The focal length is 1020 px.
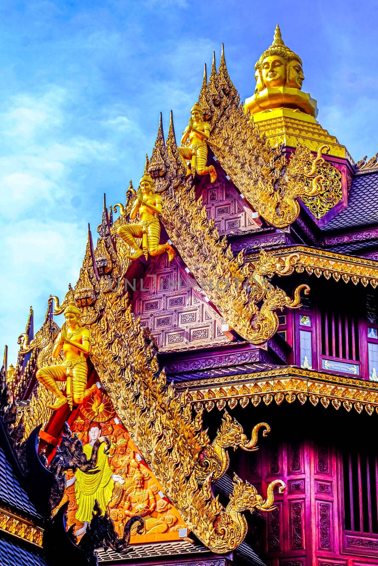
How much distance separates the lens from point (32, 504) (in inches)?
404

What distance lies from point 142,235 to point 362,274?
3.40m

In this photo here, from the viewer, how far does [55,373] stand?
12.0 m

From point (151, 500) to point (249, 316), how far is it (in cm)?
352

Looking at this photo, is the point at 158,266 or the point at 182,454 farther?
the point at 158,266

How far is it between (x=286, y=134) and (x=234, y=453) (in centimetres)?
722

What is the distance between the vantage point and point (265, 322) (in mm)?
14156

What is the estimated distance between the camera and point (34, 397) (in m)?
12.2

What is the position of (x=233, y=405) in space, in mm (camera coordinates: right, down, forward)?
(598, 1663, 13773)

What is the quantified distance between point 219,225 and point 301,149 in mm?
2345

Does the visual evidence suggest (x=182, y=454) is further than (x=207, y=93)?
No

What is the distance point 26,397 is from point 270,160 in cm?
583

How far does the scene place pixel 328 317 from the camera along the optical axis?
51.8ft

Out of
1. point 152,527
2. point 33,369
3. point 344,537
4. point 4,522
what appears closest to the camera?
point 4,522

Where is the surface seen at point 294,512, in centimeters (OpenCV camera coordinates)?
(142, 310, 1374)

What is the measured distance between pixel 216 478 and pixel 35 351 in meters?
6.98

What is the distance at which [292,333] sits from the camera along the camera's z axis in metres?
15.4

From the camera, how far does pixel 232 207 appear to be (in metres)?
17.4

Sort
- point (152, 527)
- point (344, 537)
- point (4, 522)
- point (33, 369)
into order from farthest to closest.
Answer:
point (33, 369), point (344, 537), point (152, 527), point (4, 522)

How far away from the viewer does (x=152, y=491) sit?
11750 mm

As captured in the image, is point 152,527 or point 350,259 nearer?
point 152,527

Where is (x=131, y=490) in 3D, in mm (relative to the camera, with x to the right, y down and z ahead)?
(-669, 2407, 11812)

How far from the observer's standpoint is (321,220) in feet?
61.0
